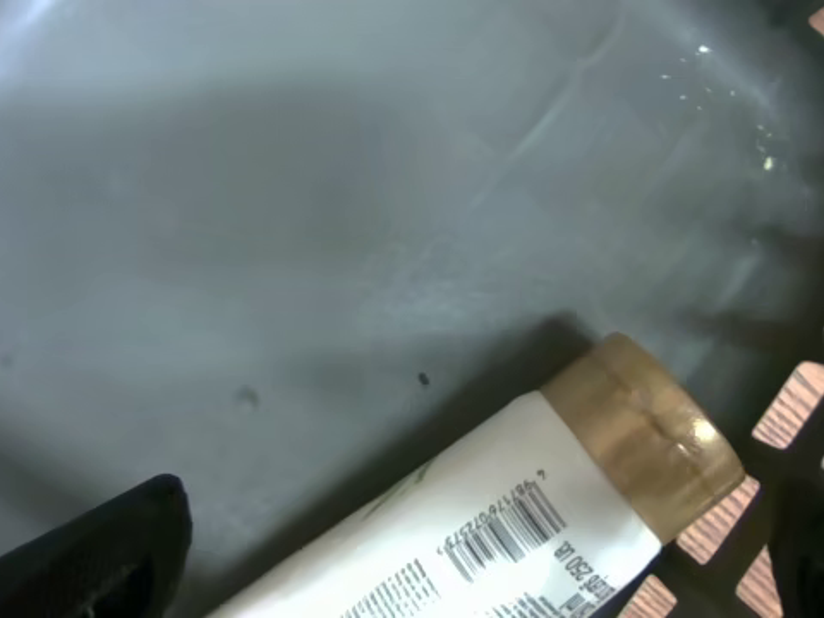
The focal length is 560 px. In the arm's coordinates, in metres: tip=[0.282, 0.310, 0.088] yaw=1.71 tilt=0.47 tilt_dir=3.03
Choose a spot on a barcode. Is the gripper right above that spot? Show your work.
Barcode: at (522, 522)
Going straight down, the gripper lands at: (446, 458)
Offset right in the image ≈ 0.015 m
Offset up in the image ≈ -0.012 m
Image right, in the arm's axes = (cos(yaw), sin(yaw)) = (cos(1.71), sin(1.71)) = (-0.139, 0.990)
Image up, in the arm's axes = (-sin(yaw), cos(yaw)) = (-0.990, -0.139)
Move = offset right × image right + offset up × image up = 0.015 × (-0.139, 0.990) + (-0.012) × (-0.990, -0.139) = (0.010, 0.017) m
Goal = tip + move = (0.282, 0.310) + (0.010, 0.017) = (0.292, 0.327) m
Distance to move = √(0.010² + 0.017²) = 0.01972 m
Lined up (within 0.02 m)? 0.01972 < 0.02, so yes
